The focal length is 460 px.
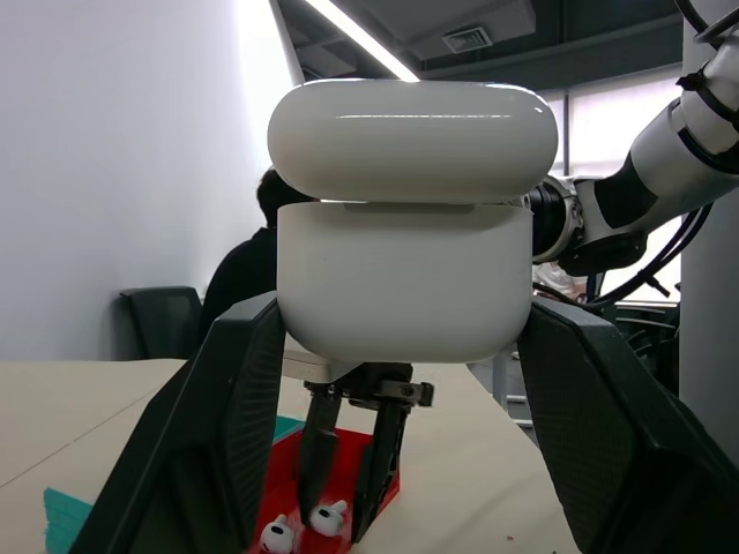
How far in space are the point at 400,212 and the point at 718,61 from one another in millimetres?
289

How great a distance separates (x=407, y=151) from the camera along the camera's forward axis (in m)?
0.074

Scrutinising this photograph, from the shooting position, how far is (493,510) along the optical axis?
0.334 metres

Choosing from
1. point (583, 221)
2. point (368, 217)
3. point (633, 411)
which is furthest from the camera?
point (583, 221)

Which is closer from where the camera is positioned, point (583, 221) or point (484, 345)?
point (484, 345)

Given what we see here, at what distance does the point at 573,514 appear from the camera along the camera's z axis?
72 millimetres

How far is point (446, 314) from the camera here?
85mm

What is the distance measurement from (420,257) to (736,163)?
11.30 inches

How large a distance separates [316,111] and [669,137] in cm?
30.0

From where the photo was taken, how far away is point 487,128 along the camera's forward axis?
7.2 cm

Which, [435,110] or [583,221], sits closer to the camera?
[435,110]

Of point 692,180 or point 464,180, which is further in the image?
point 692,180

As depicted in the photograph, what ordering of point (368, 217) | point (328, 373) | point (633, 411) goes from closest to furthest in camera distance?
point (633, 411), point (368, 217), point (328, 373)

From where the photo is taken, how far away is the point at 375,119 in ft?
0.239

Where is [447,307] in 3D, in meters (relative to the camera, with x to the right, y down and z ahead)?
(0.015, 0.005, 0.085)

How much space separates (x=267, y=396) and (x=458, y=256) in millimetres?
43

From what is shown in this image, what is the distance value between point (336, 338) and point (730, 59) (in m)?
0.300

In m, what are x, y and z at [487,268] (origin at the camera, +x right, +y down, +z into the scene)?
(0.022, -0.002, 0.084)

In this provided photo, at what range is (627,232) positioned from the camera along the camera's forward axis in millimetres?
330

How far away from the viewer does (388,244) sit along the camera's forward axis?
85 mm

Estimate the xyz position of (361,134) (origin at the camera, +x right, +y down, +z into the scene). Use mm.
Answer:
(-1, -23, 73)

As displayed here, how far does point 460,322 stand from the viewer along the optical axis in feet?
0.279

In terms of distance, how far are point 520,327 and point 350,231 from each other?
38 millimetres
